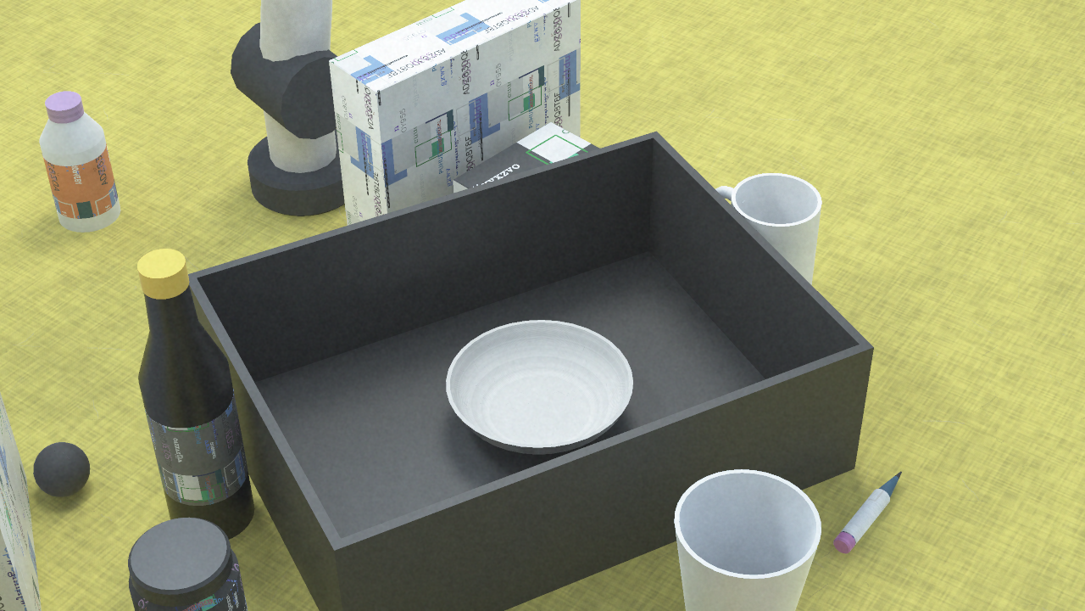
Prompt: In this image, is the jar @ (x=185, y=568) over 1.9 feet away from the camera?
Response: Yep.

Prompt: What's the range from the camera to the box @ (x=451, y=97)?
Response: Approx. 4.4 feet.

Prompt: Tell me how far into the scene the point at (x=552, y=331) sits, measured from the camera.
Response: Approx. 4.2 feet.

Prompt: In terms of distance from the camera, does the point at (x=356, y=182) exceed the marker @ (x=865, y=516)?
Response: Yep.

